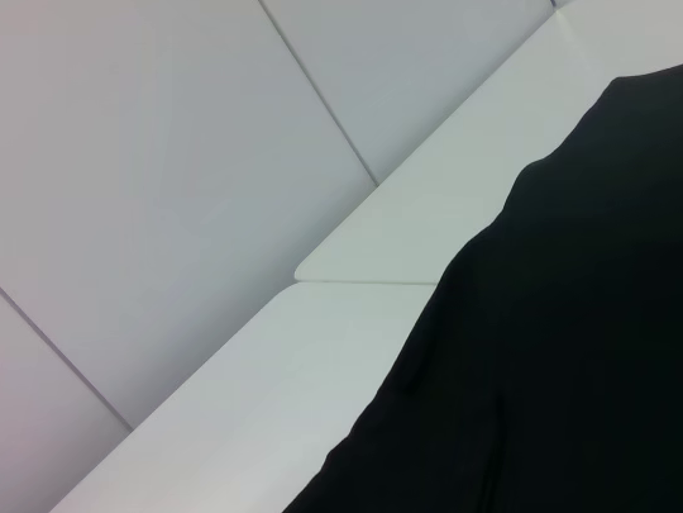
Input: What distance is the surface at column 162, row 310 from the camera at (centimetres)? Just the number.
Output: 81.2
Input: distance from camera to the surface at column 57, row 342 (centimetres)? Just the number.
Output: 76.2
Input: Tell me how far it is between the surface at column 579, row 312 and the surface at column 366, row 18. I need it in centimetres. Just the number.
Output: 56.2
